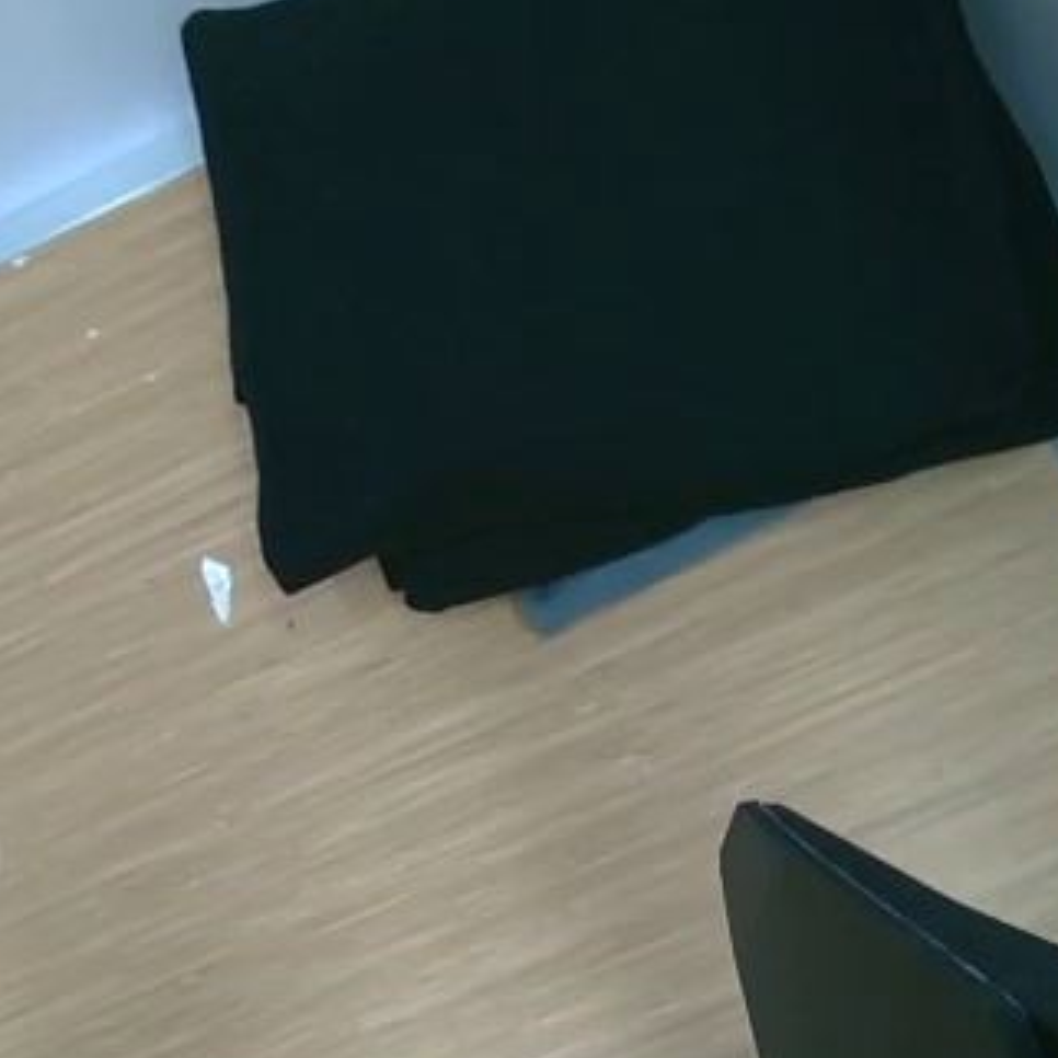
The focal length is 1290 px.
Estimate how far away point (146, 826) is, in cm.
49.1
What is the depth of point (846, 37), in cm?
41.7
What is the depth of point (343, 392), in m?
0.422
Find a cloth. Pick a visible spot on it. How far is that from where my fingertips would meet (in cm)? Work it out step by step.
Where the fingertips would meet: pixel (345, 834), depth: about 14.9 cm
Cloth: pixel (639, 221), depth: about 41.6 cm
Ahead = object depth - fingertip depth = 41.6 - 14.9 = 26.7 cm
Right of the fingertips: about 9.0 cm
Down from the fingertips: about -16.6 cm
Straight-line distance = sqrt(ahead^2 + right^2 + down^2) = sqrt(26.7^2 + 9.0^2 + (-16.6)^2) = 32.7 cm
